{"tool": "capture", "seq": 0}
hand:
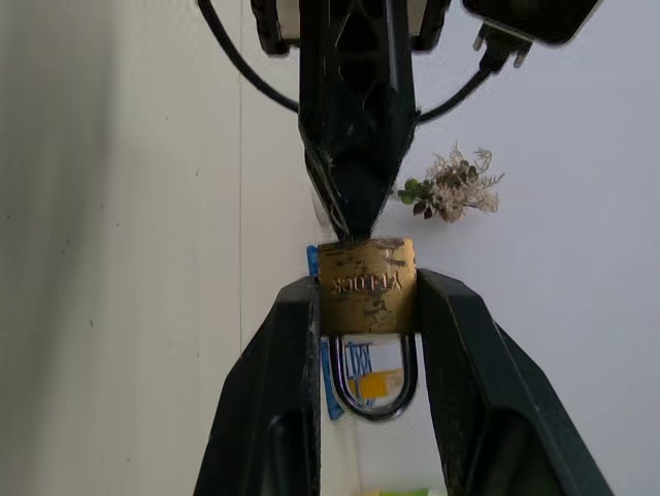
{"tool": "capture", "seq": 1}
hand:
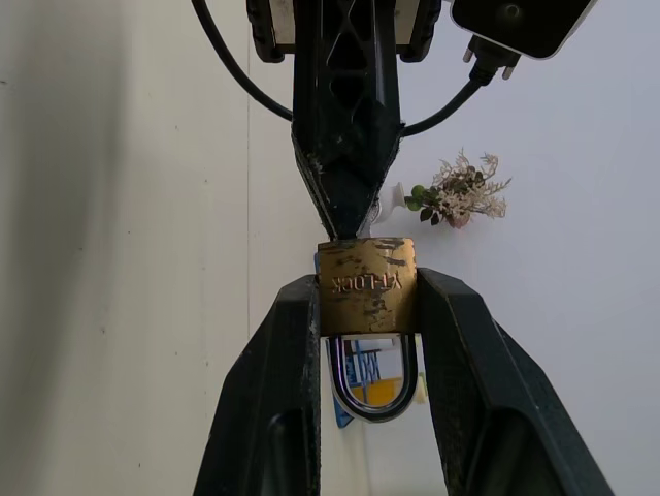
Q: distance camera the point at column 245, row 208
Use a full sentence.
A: Measured from the camera, the point at column 245, row 208 is 37.6 cm away.
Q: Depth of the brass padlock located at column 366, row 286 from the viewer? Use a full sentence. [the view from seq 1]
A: The brass padlock located at column 366, row 286 lies at roughly 9.5 cm from the camera.
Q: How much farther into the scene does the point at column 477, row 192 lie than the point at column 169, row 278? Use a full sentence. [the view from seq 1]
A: The depth offset of the point at column 477, row 192 relative to the point at column 169, row 278 is 40.5 cm.
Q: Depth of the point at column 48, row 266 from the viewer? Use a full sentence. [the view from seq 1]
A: Looking through the camera, the point at column 48, row 266 is about 17.1 cm away.
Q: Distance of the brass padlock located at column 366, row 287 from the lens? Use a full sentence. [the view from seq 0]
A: The brass padlock located at column 366, row 287 sits 9.6 cm from the camera.
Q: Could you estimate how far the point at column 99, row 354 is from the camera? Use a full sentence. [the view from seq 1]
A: The camera is separated from the point at column 99, row 354 by 18.8 cm.
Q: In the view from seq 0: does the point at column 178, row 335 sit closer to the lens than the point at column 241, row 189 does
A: yes
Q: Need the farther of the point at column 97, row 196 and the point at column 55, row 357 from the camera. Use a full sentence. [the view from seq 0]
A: Measured from the camera, the farther of the point at column 97, row 196 and the point at column 55, row 357 is the point at column 97, row 196.
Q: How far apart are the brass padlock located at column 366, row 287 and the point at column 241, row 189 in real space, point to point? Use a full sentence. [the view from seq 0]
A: In the real scene, the brass padlock located at column 366, row 287 and the point at column 241, row 189 are separated by 30.8 cm, point to point.
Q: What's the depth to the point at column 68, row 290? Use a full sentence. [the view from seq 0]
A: The camera sees the point at column 68, row 290 at a depth of 18.0 cm.
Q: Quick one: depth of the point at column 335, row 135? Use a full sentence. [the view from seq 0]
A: The camera depth at the point at column 335, row 135 is 9.6 cm.
